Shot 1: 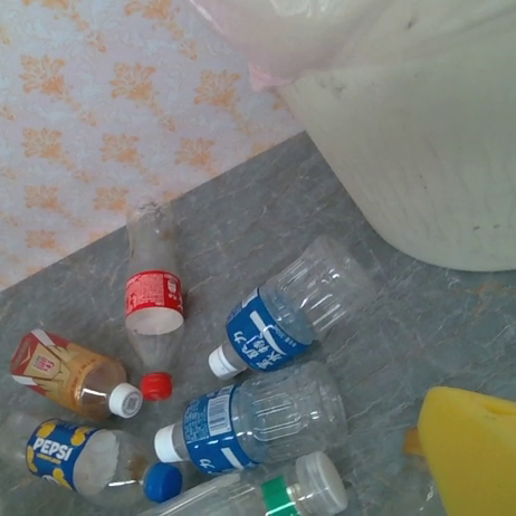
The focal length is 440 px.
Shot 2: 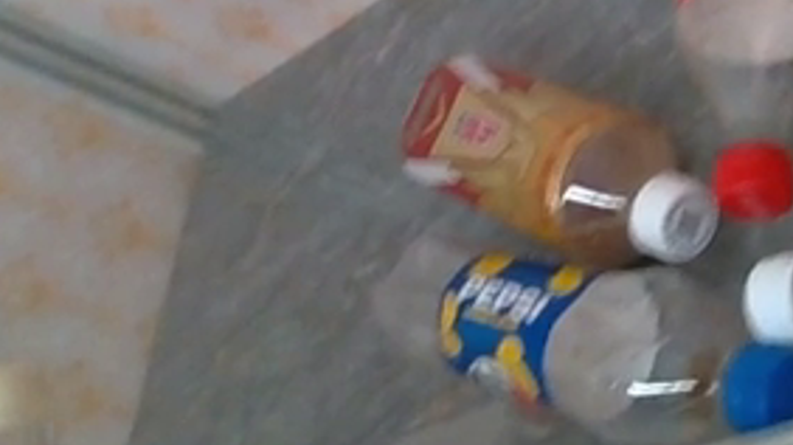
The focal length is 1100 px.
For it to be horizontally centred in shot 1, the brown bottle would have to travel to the right.
